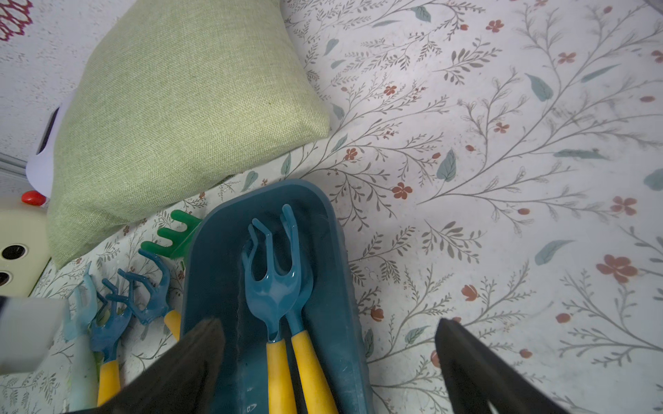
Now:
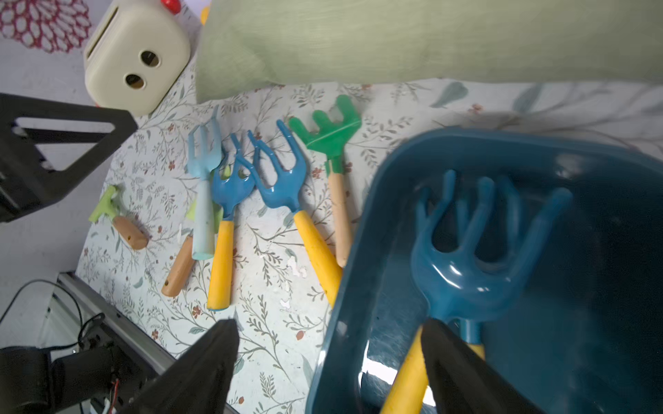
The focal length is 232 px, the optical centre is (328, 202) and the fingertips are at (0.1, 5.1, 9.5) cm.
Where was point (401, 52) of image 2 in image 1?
[183, 175]
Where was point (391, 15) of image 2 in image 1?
[162, 160]
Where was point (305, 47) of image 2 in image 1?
[122, 195]
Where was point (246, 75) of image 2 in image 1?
[92, 229]
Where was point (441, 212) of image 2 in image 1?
[256, 252]
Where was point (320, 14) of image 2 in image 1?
[121, 174]
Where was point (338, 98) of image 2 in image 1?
[172, 214]
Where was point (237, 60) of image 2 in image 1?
[79, 222]
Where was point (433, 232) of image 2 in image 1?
[253, 268]
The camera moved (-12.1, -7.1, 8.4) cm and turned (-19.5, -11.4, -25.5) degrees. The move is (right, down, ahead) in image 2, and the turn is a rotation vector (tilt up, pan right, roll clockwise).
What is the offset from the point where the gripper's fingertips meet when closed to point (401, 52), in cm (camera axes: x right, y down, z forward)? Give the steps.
In image 1: (183, 175)
Lens distortion: small
With the camera's turn undone = (183, 175) rotated by (19.5, 11.4, 25.5) degrees = (268, 42)
Disparity in x = 268 - 401 = -133 px
Pixels from centre = 268 - 328 = -60 px
Depth = (focal length · move right - pixels from centre · move ahead) / disparity = (232 · (-12.1) - (-60) · 8.4) / (-133) = (-2807.2 - (-504)) / (-133) = -2303.2 / (-133) = 17.3 cm
Right of the camera ≈ 5.4 cm
Down from the camera ≈ -10.4 cm
From the fingertips = (right, down, depth) - fingertips = (5.4, -10.4, 17.3) - (0.1, 5.1, 9.5) = (5.3, -15.5, 7.8) cm
Is that point where the fingertips would close? no
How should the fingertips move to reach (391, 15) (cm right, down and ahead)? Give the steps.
In image 1: (162, 160)
Lens distortion: small
With the camera's turn undone = (162, 160) rotated by (19.5, 11.4, 25.5) degrees = (253, 16)
Disparity in x = 253 - 391 = -138 px
Pixels from centre = 253 - 328 = -75 px
Depth = (focal length · move right - pixels from centre · move ahead) / disparity = (232 · (-12.1) - (-75) · 8.4) / (-138) = (-2807.2 - (-630)) / (-138) = -2177.2 / (-138) = 15.8 cm
Right of the camera ≈ 4.3 cm
Down from the camera ≈ -12.0 cm
From the fingertips = (right, down, depth) - fingertips = (4.3, -12.0, 15.8) - (0.1, 5.1, 9.5) = (4.2, -17.1, 6.3) cm
Is that point where the fingertips would close? no
